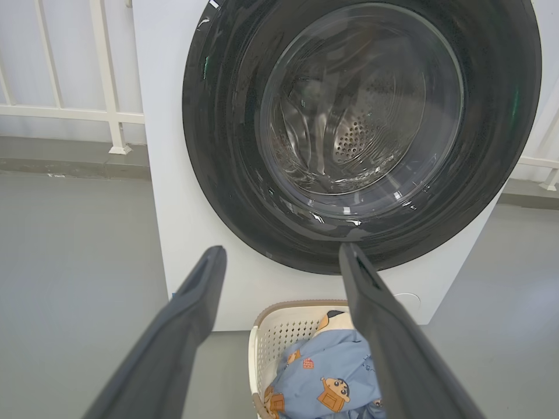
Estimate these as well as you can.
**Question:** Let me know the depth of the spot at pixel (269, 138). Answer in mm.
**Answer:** Roughly 412 mm.

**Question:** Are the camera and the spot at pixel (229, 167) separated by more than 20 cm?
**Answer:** yes

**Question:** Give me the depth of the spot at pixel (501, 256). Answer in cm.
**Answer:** Around 95.0 cm.

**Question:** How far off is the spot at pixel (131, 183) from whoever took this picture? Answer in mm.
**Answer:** It's roughly 1103 mm from the lens.

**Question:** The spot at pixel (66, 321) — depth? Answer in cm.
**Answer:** Around 59.7 cm.

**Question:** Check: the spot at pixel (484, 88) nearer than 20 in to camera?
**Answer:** yes

